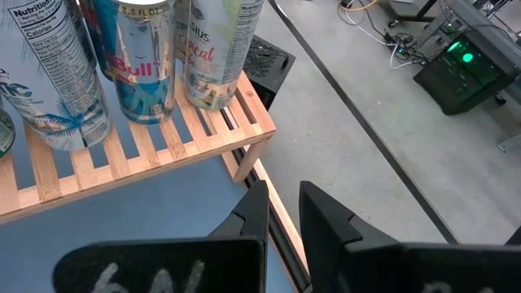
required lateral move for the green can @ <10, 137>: Left
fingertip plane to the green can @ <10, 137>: 10.2 centimetres
